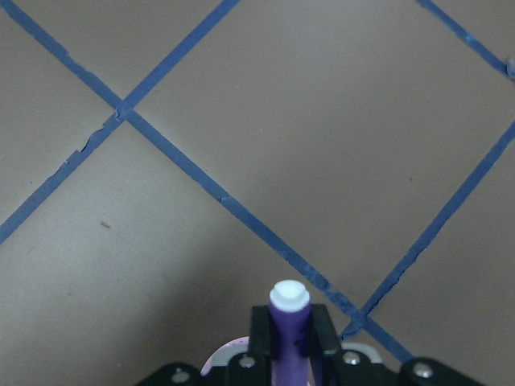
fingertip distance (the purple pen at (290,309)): 1.5 centimeters.
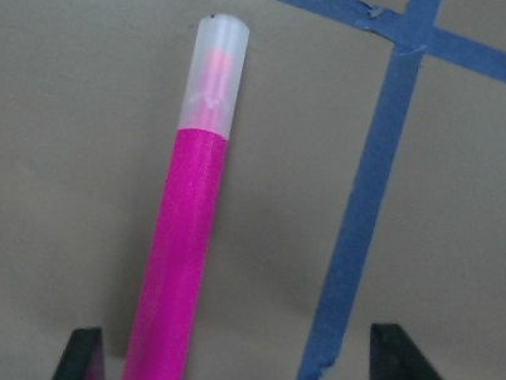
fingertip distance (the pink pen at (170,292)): 2.5 centimeters.
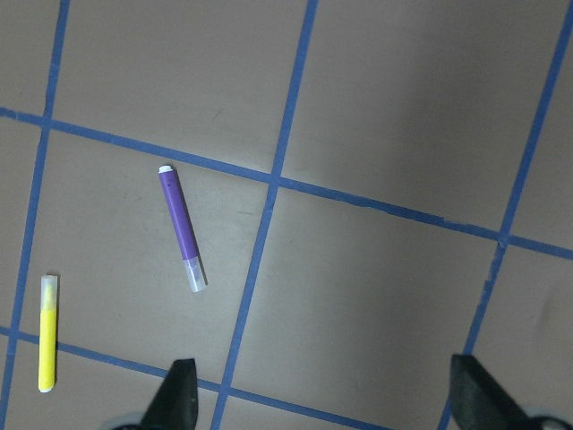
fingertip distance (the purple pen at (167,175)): 30.7 centimeters.
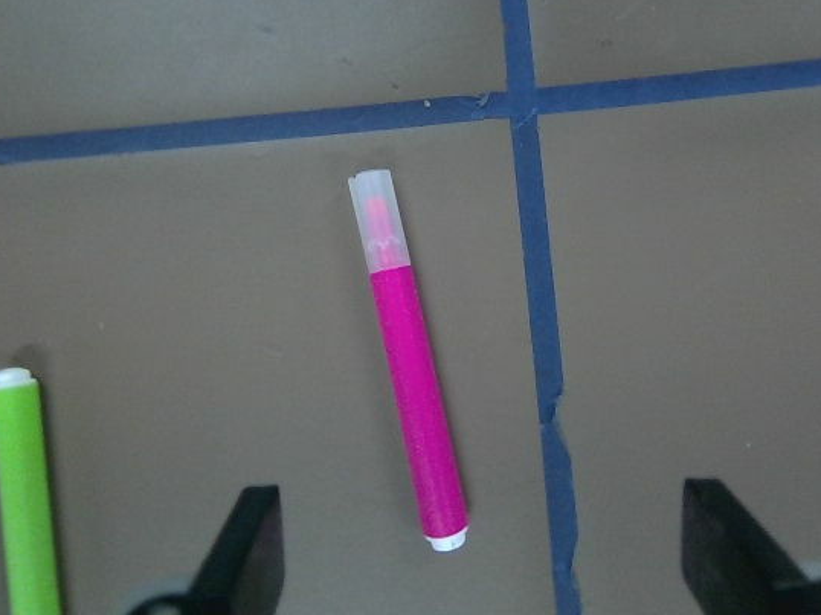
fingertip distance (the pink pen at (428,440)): 8.4 centimeters.
